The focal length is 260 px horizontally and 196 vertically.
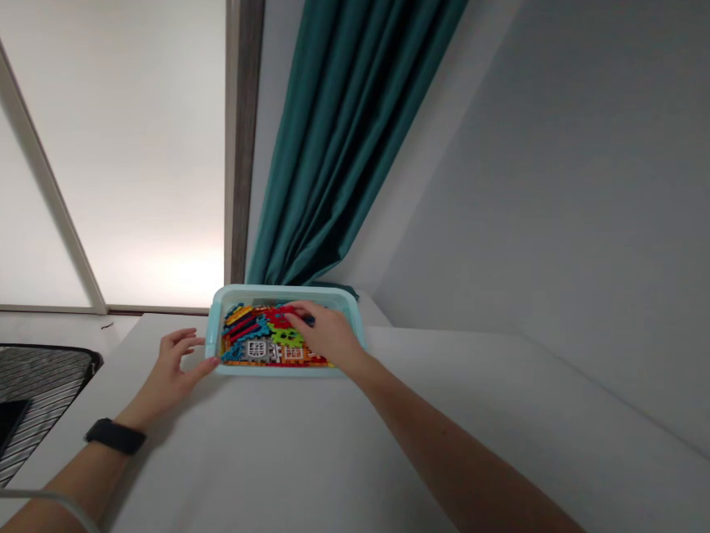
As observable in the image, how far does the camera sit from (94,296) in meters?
1.05

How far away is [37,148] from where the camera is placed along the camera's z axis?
1.892 ft

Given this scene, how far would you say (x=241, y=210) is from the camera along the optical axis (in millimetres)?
934

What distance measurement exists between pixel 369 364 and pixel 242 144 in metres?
0.93

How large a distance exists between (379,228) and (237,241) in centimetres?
63.0

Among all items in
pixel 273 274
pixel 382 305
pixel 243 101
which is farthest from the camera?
pixel 382 305

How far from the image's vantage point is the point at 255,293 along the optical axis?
0.42 meters

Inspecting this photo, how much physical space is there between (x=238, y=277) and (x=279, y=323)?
852mm

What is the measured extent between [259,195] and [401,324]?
0.99 meters

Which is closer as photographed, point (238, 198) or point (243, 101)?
point (243, 101)

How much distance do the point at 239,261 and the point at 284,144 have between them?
64.0 centimetres

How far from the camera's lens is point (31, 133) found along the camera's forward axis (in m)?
0.55

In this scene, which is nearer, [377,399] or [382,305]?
[377,399]

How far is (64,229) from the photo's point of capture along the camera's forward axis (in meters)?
0.78

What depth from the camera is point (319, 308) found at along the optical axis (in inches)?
14.25

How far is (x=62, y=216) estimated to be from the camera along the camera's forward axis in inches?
29.20

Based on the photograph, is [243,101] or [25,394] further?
[243,101]

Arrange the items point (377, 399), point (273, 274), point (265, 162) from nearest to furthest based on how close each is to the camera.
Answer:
point (377, 399) < point (265, 162) < point (273, 274)

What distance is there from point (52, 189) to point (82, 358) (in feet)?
2.94

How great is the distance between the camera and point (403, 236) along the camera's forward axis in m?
1.23

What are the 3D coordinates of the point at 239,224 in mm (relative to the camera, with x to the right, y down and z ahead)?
(-453, -231, 964)

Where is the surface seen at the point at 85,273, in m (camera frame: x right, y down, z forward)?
(-1.383, 0.047, 0.960)

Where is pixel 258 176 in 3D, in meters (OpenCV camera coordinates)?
(-0.336, -0.441, 0.883)
